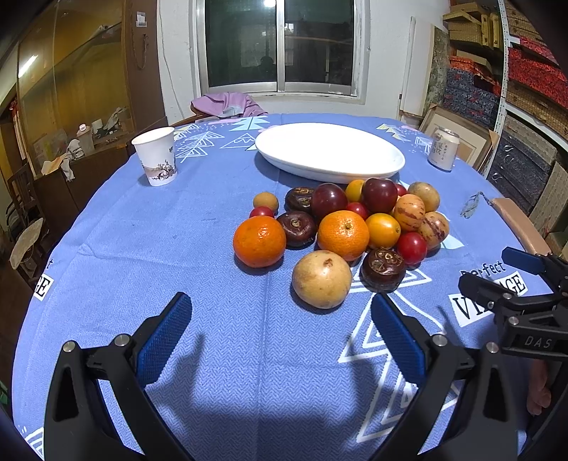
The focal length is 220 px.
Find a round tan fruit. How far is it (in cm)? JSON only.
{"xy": [322, 276], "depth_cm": 14.9}
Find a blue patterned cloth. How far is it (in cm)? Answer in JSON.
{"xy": [263, 377], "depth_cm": 12.2}
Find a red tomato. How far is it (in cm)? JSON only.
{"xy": [411, 247], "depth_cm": 18.2}
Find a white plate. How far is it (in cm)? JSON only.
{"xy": [326, 153], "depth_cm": 37.6}
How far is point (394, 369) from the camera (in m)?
0.118
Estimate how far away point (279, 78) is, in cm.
122.2
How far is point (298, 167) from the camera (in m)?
0.267
